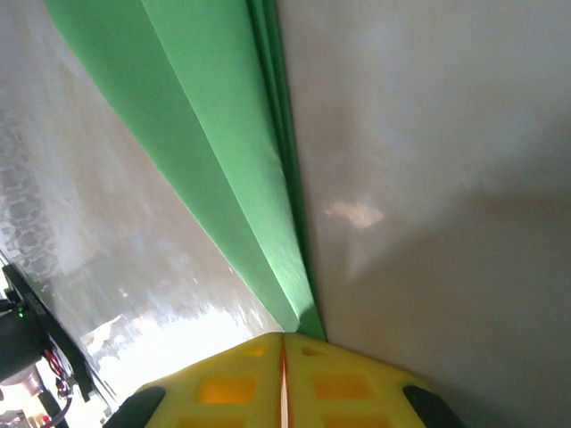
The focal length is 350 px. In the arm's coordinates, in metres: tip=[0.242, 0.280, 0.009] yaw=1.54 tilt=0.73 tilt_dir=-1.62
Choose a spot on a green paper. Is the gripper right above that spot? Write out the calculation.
Green paper: pixel (175, 66)
Where the gripper would land: (288, 349)
Offset right in the image ≈ -0.031 m
Offset up in the image ≈ 0.069 m
Image right, in the arm's axes = (cos(yaw), sin(yaw)) = (cos(1.54), sin(1.54)) = (0.031, 1.000)
Image up, in the arm's axes = (-sin(yaw), cos(yaw)) = (-1.000, 0.031)
Move = offset right * image right + offset up * image up = -0.031 * (0.031, 1.000) + 0.069 * (-1.000, 0.031) = (-0.070, -0.029) m
Goal = tip + move = (0.242, 0.280) + (-0.070, -0.029) = (0.172, 0.251) m
Distance to move = sqrt((-0.070)^2 + (-0.029)^2) = 0.076 m
Lined up (within 0.02 m)? 0.076 >= 0.02, so no
